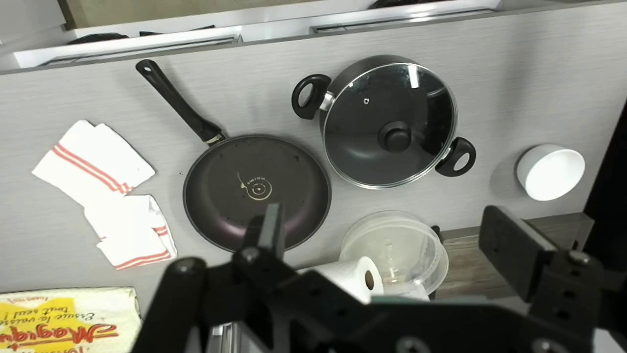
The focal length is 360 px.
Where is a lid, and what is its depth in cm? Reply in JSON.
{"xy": [390, 123], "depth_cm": 64.2}
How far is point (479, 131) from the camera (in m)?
0.788
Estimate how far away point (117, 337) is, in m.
1.024
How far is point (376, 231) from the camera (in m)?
0.868
